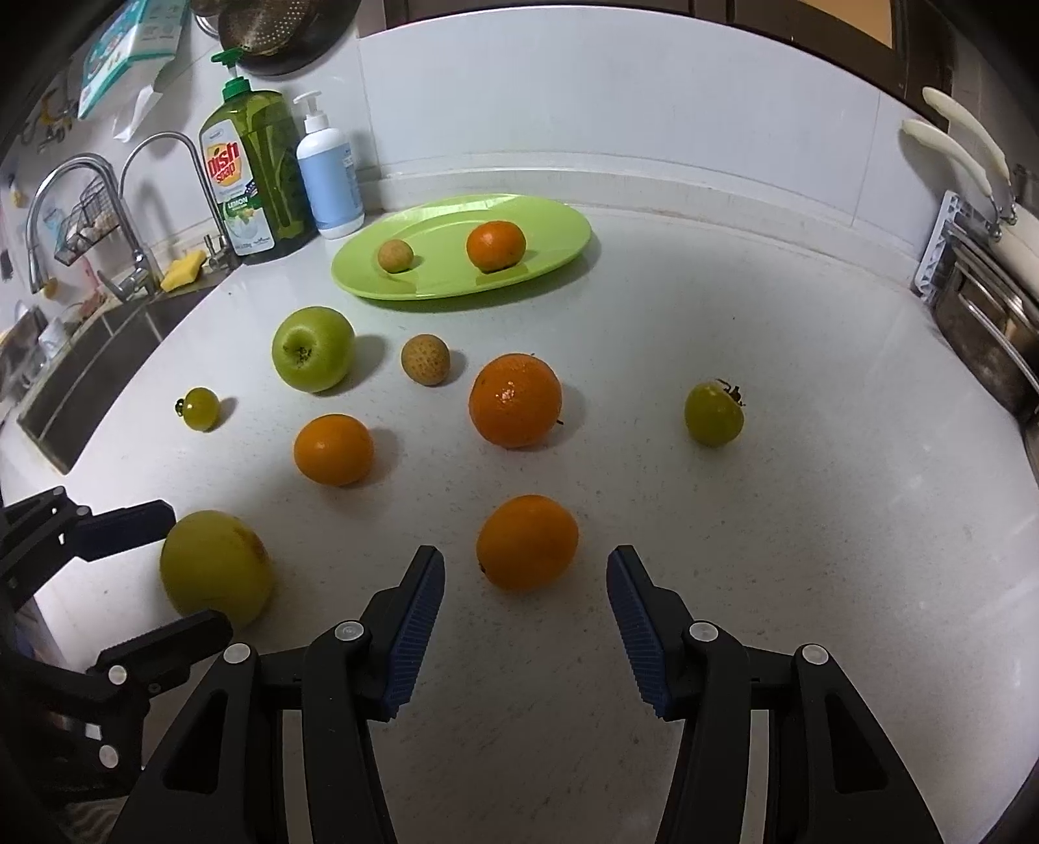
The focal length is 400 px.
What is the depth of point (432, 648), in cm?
13.0
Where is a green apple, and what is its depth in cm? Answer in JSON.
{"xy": [312, 350], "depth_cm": 18.8}
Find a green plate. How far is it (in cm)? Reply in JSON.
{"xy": [434, 230], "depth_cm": 34.6}
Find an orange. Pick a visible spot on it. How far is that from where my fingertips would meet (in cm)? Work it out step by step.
Where the fingertips would meet: pixel (527, 556), depth ~ 12.9 cm
Orange: pixel (528, 540), depth ~ 12.7 cm
Forward = object depth - fingertip depth = 12.7 - 12.9 = -0.2 cm
Right of the fingertips ~ 0.0 cm
Down from the fingertips ~ -0.6 cm
Total distance = sqrt(forward**2 + right**2 + down**2) = sqrt((-0.2)**2 + 0.0**2 + (-0.6)**2) = 0.6 cm
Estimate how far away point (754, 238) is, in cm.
34.5
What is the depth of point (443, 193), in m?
0.400
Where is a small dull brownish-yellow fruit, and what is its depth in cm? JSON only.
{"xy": [423, 356], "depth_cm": 19.8}
